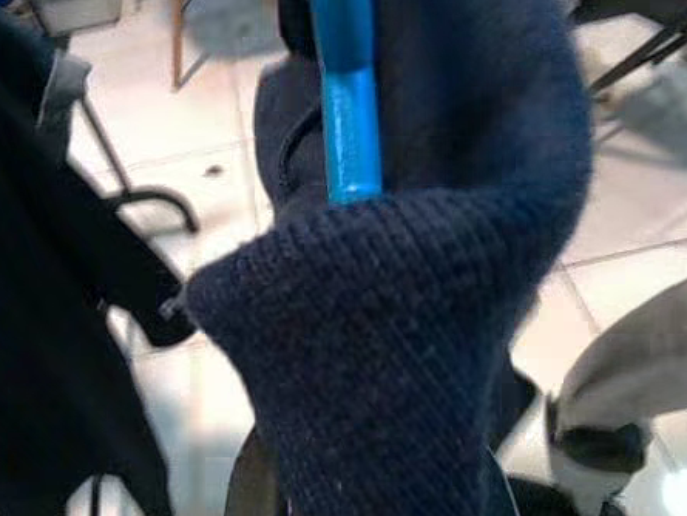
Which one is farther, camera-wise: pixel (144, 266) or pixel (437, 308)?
pixel (144, 266)
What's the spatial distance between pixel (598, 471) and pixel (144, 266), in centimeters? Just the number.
51.0
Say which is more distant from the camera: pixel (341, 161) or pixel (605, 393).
pixel (605, 393)
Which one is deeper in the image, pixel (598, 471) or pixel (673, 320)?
pixel (598, 471)
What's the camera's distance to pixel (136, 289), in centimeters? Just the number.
59.7
